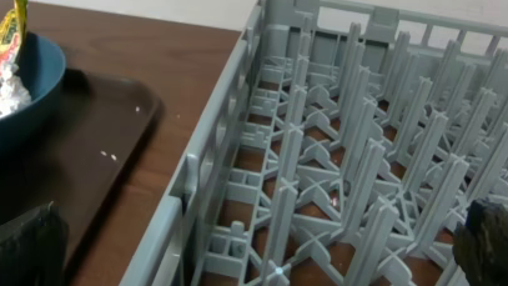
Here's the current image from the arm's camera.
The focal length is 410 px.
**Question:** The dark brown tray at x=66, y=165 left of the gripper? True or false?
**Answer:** true

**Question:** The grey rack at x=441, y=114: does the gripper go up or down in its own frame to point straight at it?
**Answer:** In the gripper frame, pointing straight at the grey rack at x=441, y=114 requires the gripper to move down.

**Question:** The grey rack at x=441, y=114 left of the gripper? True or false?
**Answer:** false

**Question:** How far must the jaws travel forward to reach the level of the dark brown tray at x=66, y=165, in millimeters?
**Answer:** 207 mm along the approach axis.

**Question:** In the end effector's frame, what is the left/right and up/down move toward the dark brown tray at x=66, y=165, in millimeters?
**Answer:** Move the gripper 159 mm left and 126 mm down.

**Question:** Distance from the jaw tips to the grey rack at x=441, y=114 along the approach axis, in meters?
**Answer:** About 0.194 m along the axis.

